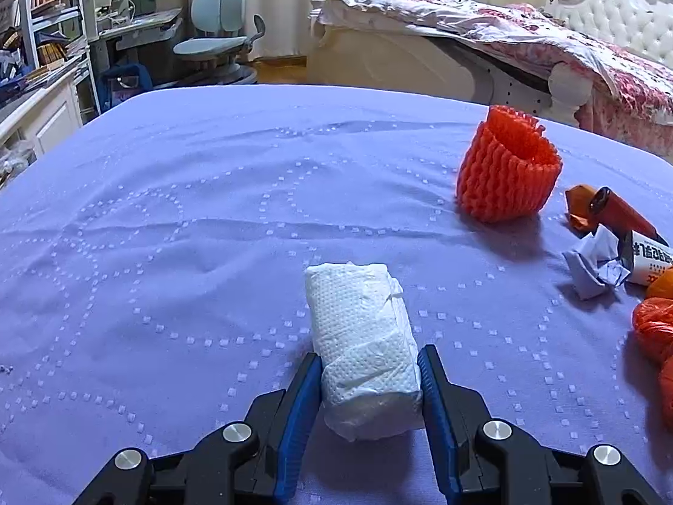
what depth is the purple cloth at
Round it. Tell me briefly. About 7 inches.
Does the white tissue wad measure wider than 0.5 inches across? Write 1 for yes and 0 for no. 1
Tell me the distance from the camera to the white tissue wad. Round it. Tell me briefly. About 4 inches from the camera.
